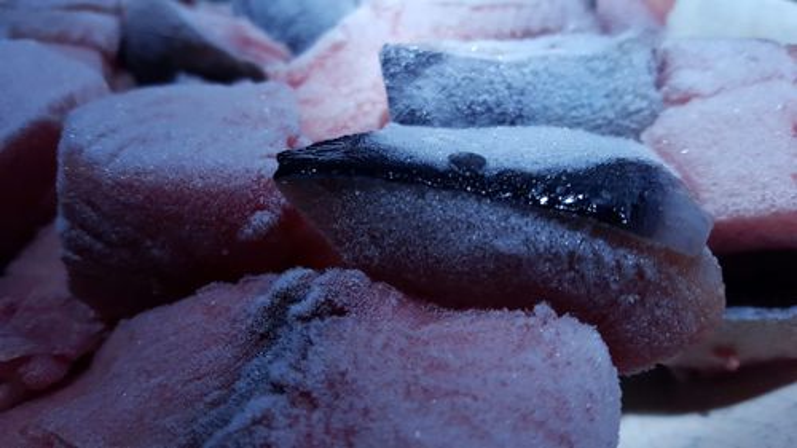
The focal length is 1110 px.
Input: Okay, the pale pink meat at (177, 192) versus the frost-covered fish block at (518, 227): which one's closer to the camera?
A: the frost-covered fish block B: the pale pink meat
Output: A
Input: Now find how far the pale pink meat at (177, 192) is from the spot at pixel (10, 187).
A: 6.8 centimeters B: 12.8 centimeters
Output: A
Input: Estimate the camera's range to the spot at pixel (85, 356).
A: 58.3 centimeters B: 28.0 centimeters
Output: B
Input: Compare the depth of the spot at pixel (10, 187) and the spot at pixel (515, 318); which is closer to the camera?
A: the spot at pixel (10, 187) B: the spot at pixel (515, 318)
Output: B
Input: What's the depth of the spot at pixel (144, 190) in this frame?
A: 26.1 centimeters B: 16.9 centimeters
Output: A
